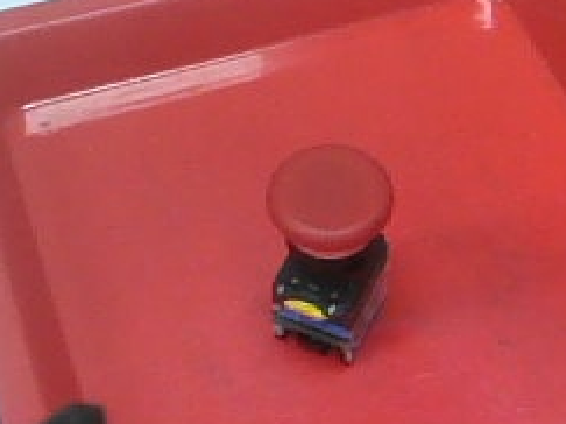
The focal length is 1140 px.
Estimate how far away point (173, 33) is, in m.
0.455
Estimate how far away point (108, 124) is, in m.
0.445
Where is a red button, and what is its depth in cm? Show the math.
Pixel: (331, 189)
Opposite edges: (287, 236), (374, 159)
Size in the image = √((374 - 287)² + (236 - 159)²) = 116 px
Real size ≈ 3.7 cm
Depth = focal length × real size / size in the image = 1140 × 3.7 / 116 = 36.4 cm
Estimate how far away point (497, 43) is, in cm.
48.9
